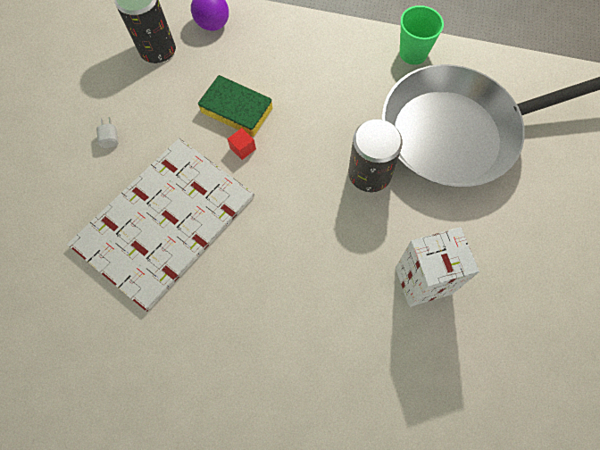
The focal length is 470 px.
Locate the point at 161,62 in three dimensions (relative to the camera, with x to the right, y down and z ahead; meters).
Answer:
(-0.249, -0.292, 0.879)

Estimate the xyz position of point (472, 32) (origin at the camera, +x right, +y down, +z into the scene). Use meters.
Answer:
(0.777, -0.867, 2.078)

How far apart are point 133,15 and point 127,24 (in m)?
0.034

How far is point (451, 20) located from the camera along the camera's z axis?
82.84 inches

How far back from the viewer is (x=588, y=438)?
63.4cm

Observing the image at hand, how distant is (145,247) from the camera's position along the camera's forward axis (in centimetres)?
74.3

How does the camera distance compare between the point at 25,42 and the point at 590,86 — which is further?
the point at 25,42

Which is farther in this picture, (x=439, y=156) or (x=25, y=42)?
(x=25, y=42)

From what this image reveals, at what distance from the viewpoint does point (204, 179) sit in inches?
30.81

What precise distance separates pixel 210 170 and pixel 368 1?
1716 millimetres

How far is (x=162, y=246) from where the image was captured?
74.3 cm

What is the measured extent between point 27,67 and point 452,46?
77.6cm

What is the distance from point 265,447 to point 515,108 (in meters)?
0.664

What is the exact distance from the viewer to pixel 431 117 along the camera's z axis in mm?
826

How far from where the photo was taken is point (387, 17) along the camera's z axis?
2.116m

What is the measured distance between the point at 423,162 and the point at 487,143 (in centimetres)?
12.4

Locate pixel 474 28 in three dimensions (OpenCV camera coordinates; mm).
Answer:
(789, -892, 2087)

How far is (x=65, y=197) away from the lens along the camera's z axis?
789mm

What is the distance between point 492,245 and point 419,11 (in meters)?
0.434

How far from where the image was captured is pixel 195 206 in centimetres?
76.6
